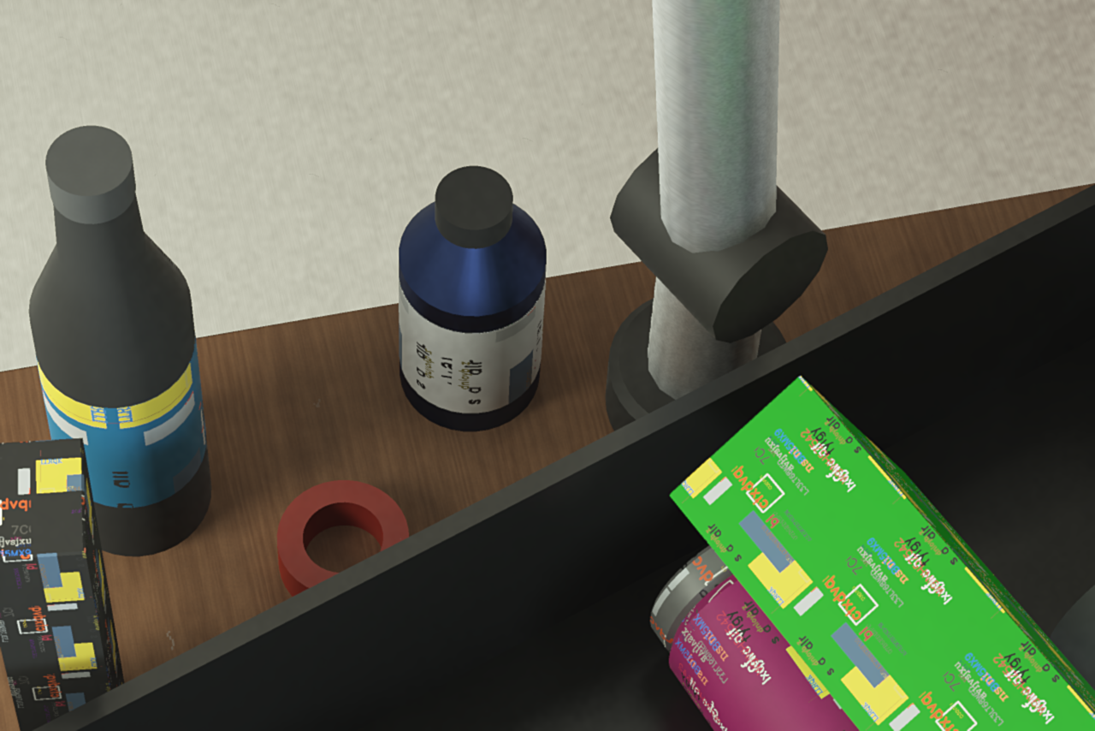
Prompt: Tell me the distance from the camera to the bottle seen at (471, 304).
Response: 1.27m

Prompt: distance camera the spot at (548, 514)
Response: 1.22m

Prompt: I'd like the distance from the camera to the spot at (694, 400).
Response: 1.22m

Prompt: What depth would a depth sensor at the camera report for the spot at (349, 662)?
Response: 1.22m

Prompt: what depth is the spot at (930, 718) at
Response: 1.07m

